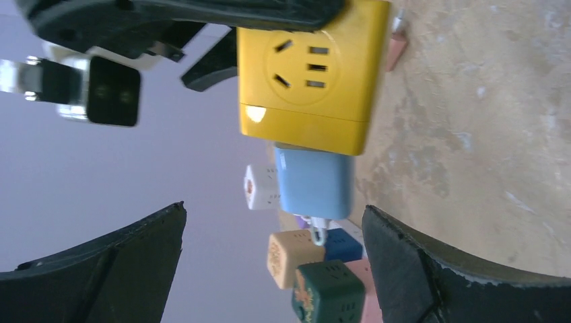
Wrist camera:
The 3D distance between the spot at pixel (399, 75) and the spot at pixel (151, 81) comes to 67.7 cm.
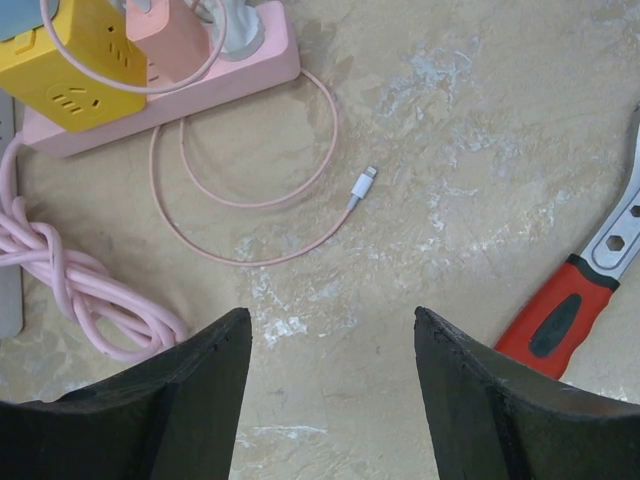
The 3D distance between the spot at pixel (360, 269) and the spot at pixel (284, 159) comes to 9.0 cm.
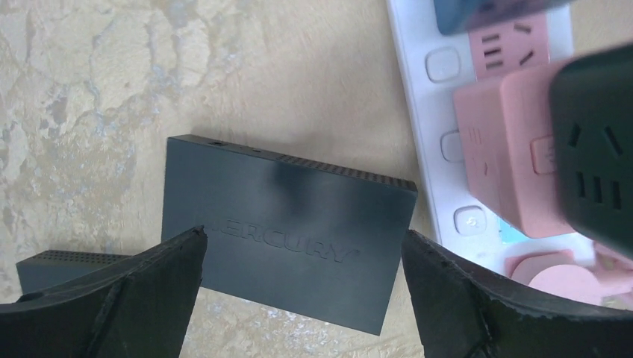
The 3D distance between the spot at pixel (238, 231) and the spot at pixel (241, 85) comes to 9.6 cm.
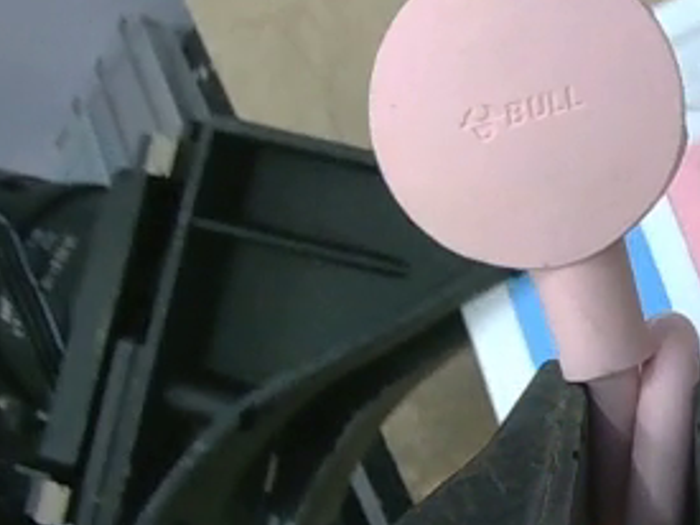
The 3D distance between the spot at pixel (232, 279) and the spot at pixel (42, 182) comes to 8.0 cm.
